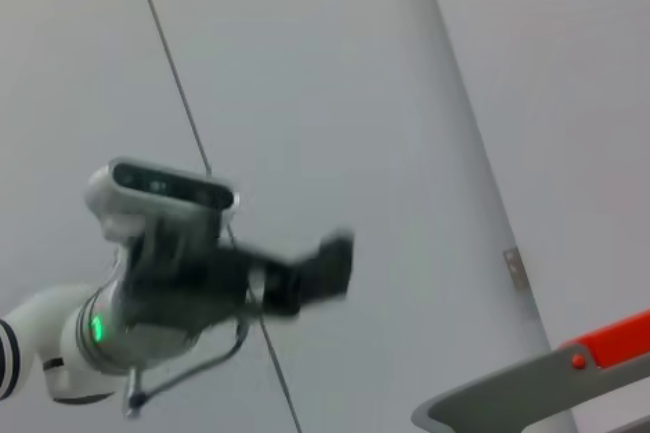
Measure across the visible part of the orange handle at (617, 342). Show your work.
Real size: about 2.4 cm
Opposite edges: (611, 326), (625, 362)
Size in the image = sqrt((625 - 611)^2 + (362 - 326)^2) = 39 px
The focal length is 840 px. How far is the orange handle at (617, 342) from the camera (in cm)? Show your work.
Distance from the camera = focal length * real size / size in the image = 840 * 2.4 / 39 = 51.7 cm
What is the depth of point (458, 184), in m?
0.84
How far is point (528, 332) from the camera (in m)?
0.86
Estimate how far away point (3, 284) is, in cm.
79.0
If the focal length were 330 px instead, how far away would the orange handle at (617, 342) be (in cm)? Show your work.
Distance from the camera = focal length * real size / size in the image = 330 * 2.4 / 39 = 20.3 cm
